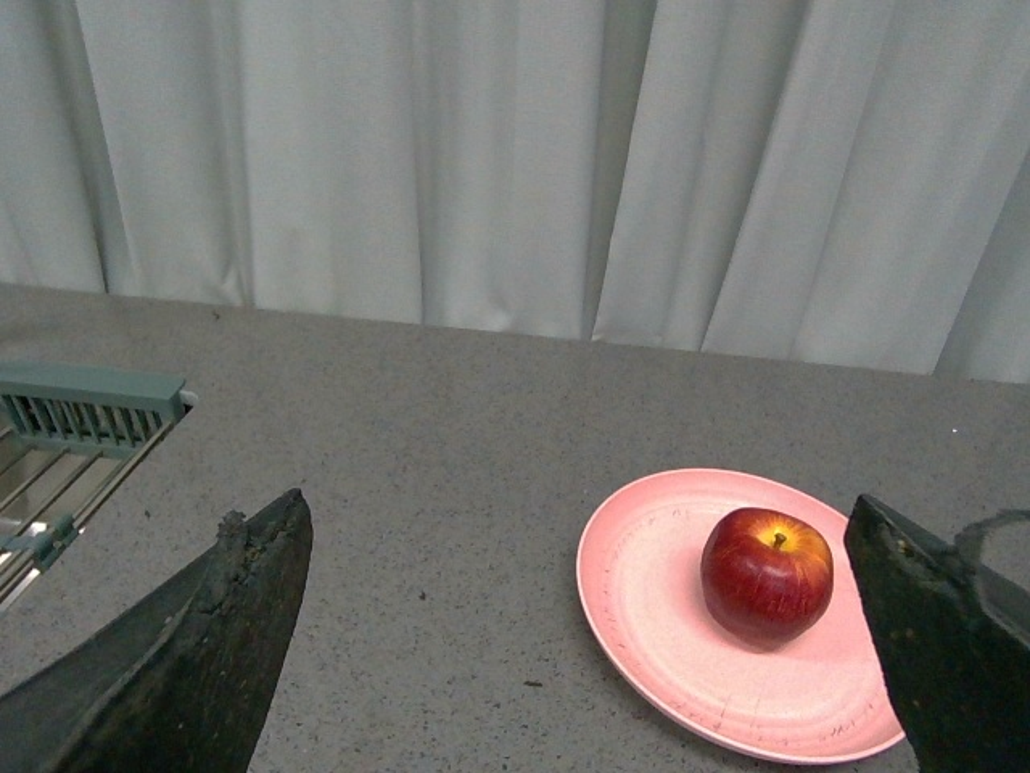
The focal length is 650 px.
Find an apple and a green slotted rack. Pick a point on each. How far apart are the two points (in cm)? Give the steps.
Apple: pixel (768, 570), depth ≈ 37.4 cm
Green slotted rack: pixel (81, 411), depth ≈ 63.5 cm
Gap across the image ≈ 58.7 cm
Depth gap = 63.5 - 37.4 = 26.1 cm
Distance = √(gap across the image² + depth gap²) = √(58.7² + 26.1²) = 64.2 cm
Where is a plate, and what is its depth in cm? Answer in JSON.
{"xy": [662, 628], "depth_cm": 41.5}
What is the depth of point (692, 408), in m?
0.644
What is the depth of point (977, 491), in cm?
56.4
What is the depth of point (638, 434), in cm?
60.1
